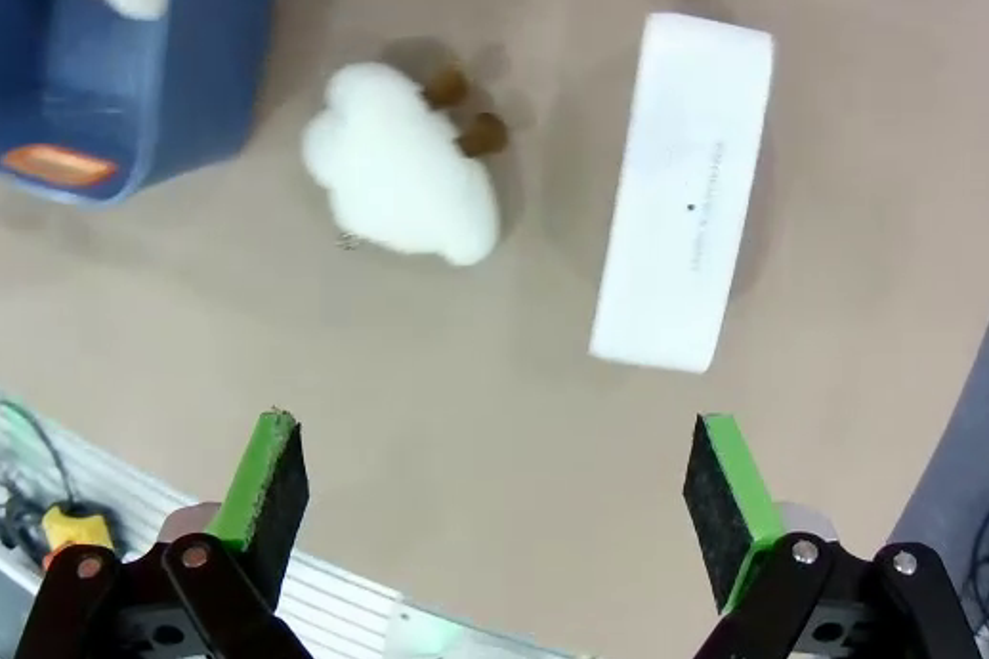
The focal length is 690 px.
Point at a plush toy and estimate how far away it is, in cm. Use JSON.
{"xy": [403, 176], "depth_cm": 30.0}
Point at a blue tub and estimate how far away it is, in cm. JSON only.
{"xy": [84, 102], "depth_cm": 38.8}
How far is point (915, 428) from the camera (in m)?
0.30
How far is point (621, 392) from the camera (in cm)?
33.9
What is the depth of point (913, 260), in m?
0.28
